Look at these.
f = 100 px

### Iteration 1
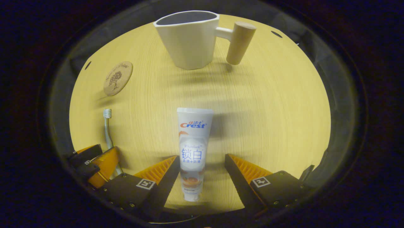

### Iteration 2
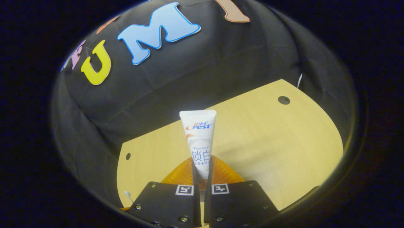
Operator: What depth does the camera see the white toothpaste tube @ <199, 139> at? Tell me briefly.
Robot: Maybe 10.6 cm.
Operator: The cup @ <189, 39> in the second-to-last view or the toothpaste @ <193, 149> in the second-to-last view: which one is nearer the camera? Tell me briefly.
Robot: The cup is closer.
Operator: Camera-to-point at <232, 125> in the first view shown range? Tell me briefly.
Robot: Its depth is about 12.2 cm.
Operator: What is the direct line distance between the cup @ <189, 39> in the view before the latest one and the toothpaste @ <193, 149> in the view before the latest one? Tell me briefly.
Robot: Roughly 12.5 cm.
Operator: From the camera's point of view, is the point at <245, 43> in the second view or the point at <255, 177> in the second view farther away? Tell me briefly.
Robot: That's the point at <245, 43> in the second view.
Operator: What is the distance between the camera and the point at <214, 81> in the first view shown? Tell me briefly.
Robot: Maybe 12.5 cm.
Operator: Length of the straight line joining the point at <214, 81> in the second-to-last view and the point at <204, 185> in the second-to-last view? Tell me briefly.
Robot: Around 16.9 cm, point to point.
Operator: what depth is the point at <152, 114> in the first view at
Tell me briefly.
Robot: I'd say 12.3 cm.
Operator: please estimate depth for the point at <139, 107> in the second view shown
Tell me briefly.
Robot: Maybe 48.4 cm.
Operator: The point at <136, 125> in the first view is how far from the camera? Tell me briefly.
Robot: About 12.2 cm.
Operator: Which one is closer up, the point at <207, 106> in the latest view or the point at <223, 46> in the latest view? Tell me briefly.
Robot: The point at <223, 46> in the latest view is closer.
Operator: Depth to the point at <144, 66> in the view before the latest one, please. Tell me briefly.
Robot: Looks like 12.8 cm.
